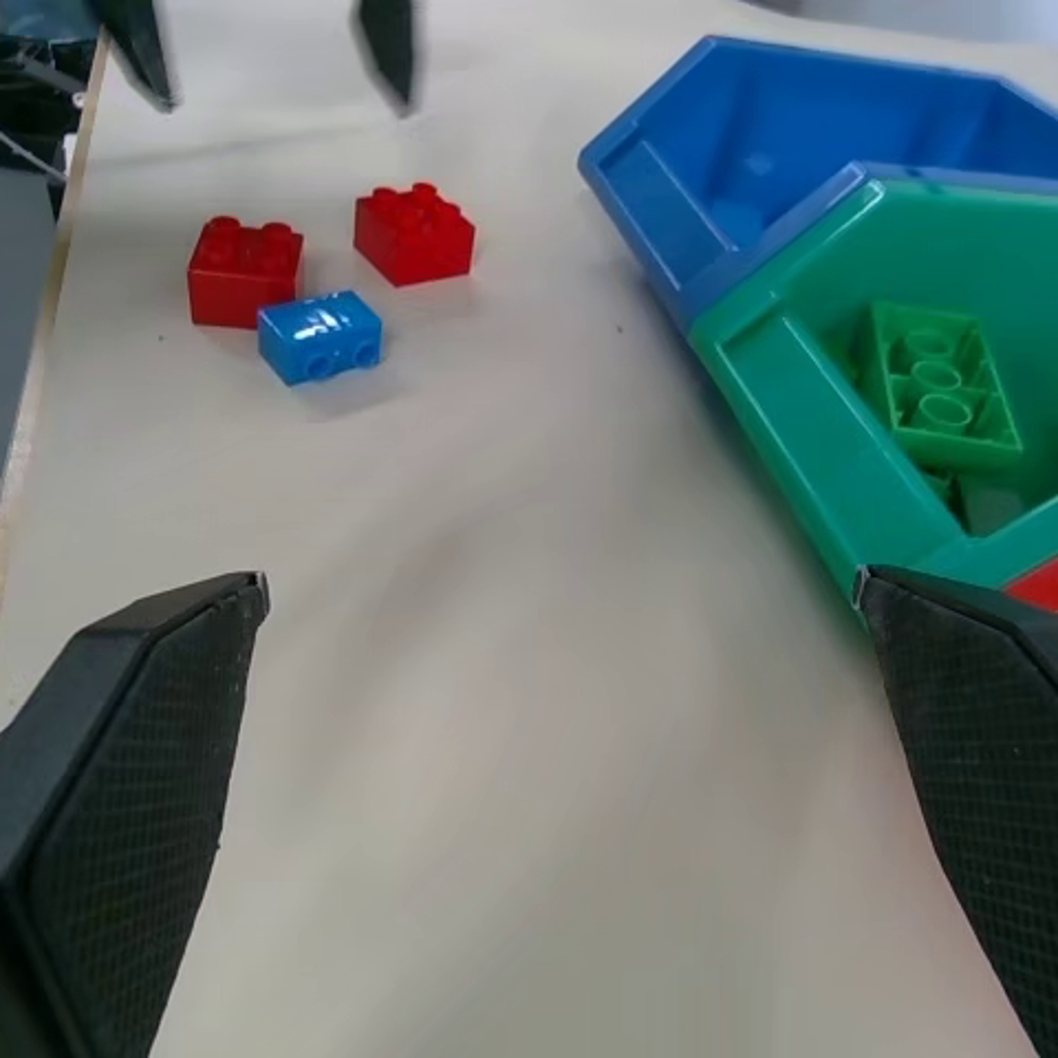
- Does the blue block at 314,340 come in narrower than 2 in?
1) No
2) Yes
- 2
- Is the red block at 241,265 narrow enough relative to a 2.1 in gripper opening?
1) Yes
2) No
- 1
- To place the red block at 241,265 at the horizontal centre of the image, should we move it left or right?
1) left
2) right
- 2
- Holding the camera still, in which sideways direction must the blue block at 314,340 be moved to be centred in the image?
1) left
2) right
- 2
